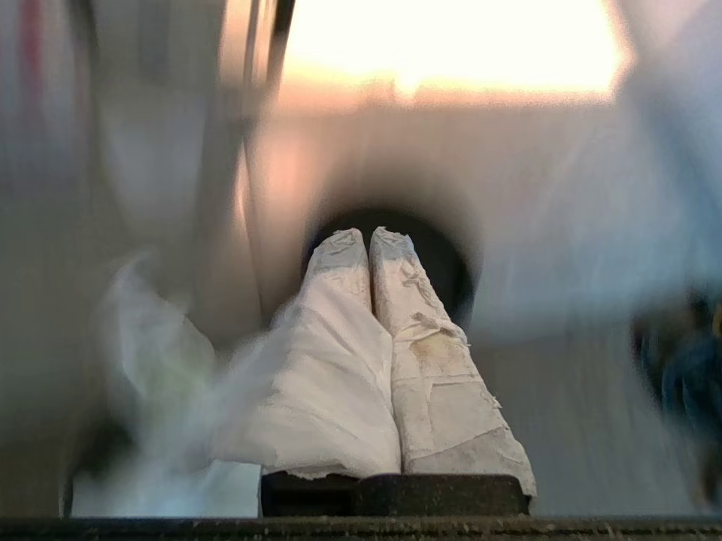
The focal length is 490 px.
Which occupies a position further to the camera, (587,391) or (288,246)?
(587,391)

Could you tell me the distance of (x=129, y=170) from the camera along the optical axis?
2.692ft

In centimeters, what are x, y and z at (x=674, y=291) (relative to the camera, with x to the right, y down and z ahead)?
(67.2, 4.5, 109.4)

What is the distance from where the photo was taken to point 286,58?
39.75 inches

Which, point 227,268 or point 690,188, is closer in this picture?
point 227,268

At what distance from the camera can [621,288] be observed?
3.468 feet

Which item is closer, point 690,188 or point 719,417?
point 719,417

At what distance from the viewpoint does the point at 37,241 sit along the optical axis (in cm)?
73.8

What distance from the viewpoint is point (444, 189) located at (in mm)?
982

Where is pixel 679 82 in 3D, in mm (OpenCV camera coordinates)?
(755, -450, 1214)

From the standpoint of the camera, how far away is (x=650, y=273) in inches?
43.10

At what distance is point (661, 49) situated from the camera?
4.106 ft

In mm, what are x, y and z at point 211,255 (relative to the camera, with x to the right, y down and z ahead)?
(-259, -26, 816)

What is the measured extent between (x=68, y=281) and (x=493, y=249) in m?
0.776

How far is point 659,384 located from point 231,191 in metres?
0.898

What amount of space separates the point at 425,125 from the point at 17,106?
2.450 feet

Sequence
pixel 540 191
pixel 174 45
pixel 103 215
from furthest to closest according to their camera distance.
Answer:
pixel 540 191, pixel 174 45, pixel 103 215

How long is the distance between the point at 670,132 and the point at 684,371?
623 millimetres

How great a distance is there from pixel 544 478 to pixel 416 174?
23.38 inches

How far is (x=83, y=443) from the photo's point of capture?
0.667 m

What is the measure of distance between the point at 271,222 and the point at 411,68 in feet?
1.691

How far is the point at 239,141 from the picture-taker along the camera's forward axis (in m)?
0.907

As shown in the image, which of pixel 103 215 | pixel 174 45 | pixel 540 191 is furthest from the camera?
pixel 540 191
